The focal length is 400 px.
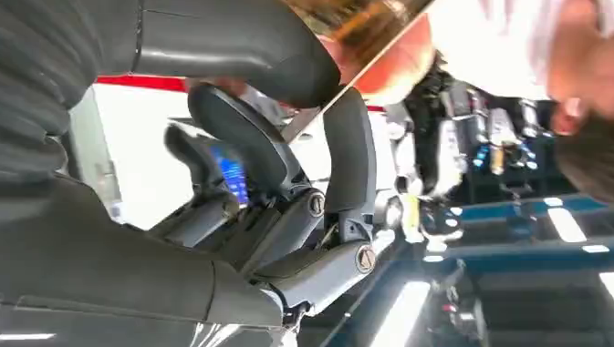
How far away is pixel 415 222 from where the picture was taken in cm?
194.5

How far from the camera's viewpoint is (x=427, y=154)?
6.488 ft

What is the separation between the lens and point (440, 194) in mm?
1964

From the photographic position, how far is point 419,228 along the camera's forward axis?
6.384 feet
